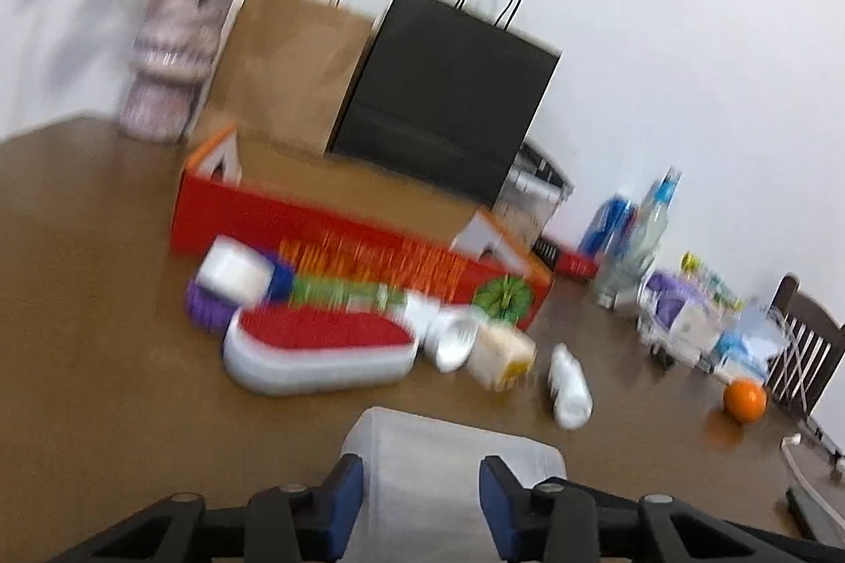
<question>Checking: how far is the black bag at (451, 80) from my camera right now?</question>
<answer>25.1 in</answer>
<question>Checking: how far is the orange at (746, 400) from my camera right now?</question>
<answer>22.4 in</answer>
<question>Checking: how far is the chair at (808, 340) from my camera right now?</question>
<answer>40.9 in</answer>
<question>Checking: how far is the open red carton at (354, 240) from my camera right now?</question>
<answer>15.1 in</answer>
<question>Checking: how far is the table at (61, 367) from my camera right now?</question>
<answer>8.3 in</answer>
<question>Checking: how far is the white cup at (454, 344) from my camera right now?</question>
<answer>15.3 in</answer>
